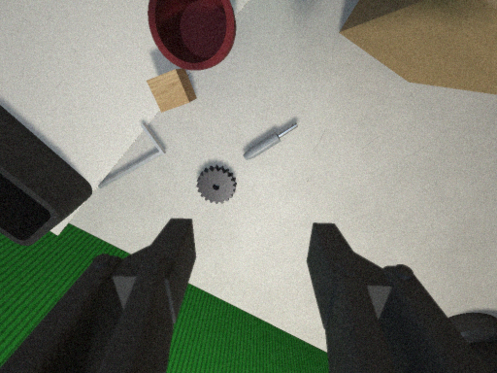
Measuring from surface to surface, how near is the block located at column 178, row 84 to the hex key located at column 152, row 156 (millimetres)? 26 mm
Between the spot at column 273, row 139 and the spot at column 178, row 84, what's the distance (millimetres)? 81 mm
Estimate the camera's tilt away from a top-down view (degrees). 27 deg
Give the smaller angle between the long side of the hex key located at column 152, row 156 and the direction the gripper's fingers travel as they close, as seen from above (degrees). 30 deg
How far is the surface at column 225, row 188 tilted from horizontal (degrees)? 0 deg
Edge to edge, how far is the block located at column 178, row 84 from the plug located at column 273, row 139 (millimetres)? 57 mm
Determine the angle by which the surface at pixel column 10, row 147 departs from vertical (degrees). 0 deg
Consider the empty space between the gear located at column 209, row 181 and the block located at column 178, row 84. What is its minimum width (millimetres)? 57 mm
